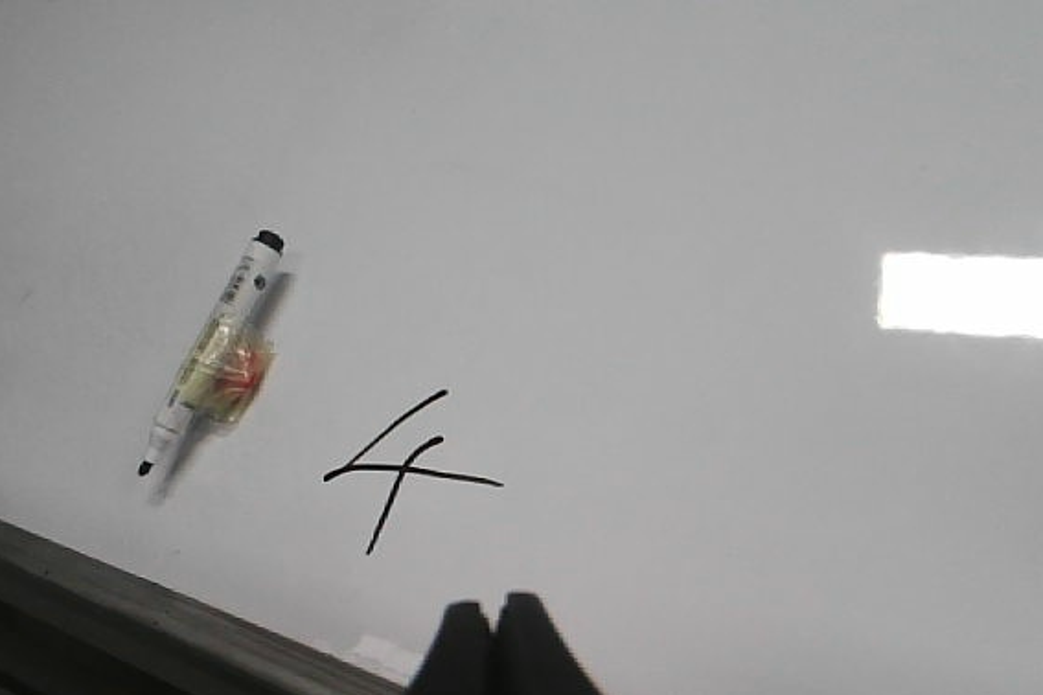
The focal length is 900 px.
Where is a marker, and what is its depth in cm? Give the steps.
Location: (262, 256)
Edges: (141, 475), (275, 234)
Apparent span = sqrt((275 - 141)**2 + (475 - 234)**2) = 276 px
True span ~ 13.2 cm
Depth = focal length * true span / apparent span = 900 * 13.2 / 276 = 43.0 cm
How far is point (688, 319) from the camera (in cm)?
34.6
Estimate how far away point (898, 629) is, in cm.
27.5
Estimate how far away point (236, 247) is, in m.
0.48
